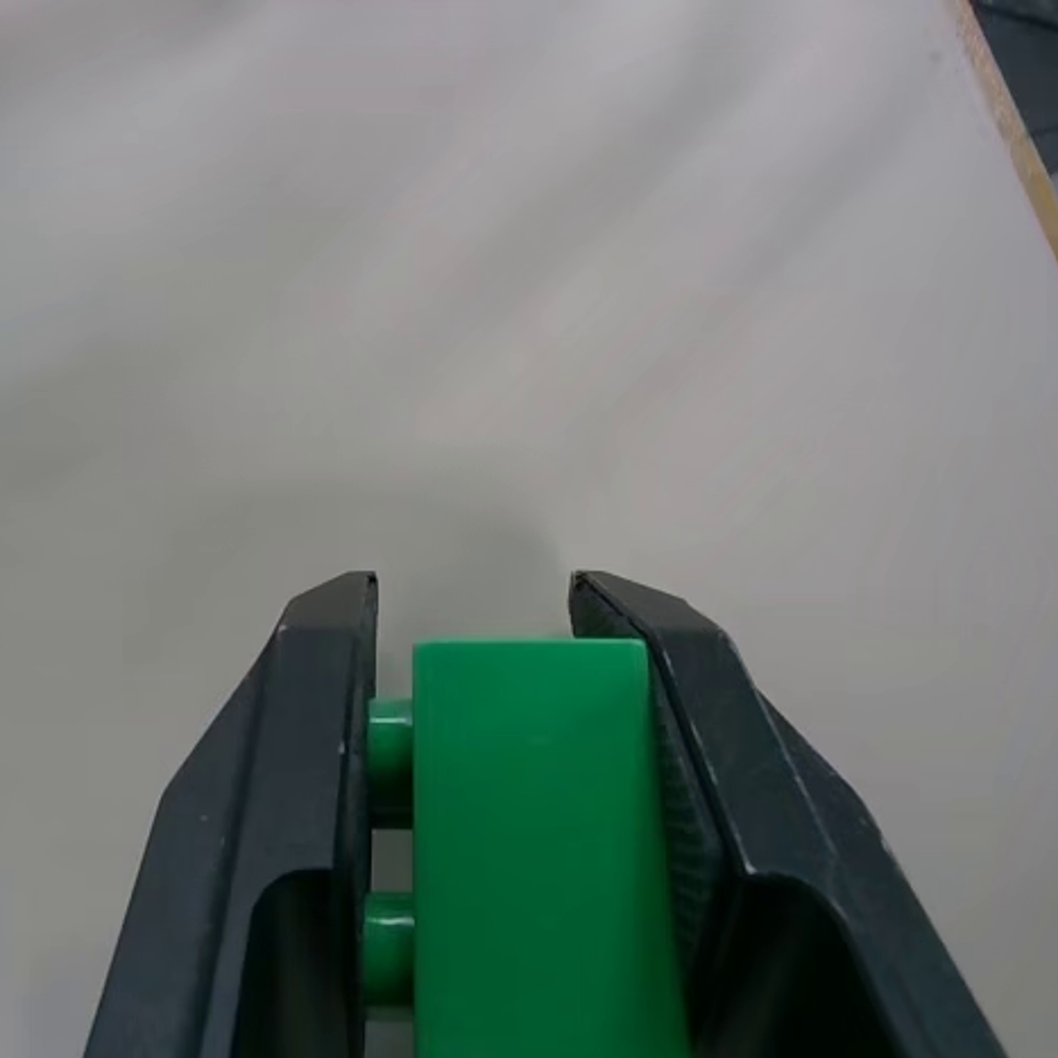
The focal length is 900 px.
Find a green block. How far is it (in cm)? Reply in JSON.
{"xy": [547, 848], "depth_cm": 7.0}
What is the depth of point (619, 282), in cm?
12.9
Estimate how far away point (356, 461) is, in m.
0.117
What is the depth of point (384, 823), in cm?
7.7
